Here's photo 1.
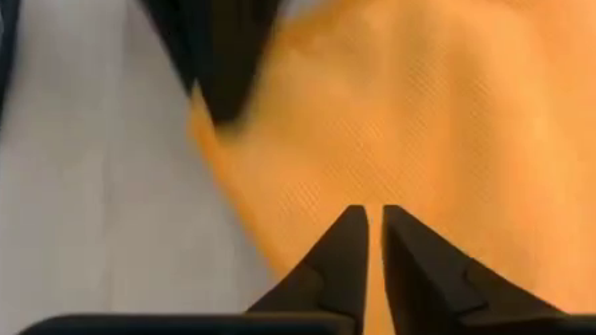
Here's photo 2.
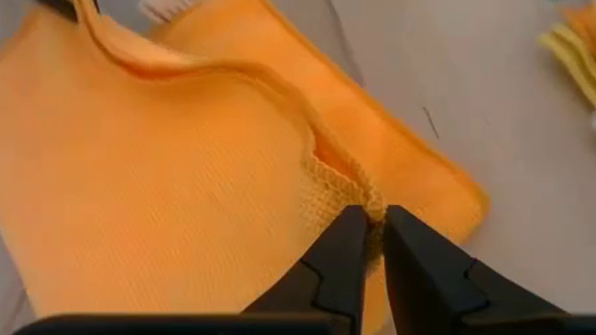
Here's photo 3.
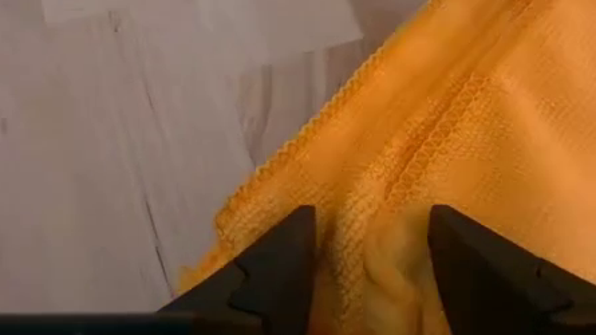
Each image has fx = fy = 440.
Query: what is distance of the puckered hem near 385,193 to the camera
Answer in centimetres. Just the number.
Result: 10.7
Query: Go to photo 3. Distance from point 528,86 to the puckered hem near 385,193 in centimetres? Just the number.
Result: 5.0
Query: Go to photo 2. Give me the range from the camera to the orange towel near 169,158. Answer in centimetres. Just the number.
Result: 16.6
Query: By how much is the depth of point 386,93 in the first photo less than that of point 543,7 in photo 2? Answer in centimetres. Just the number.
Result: 3.8
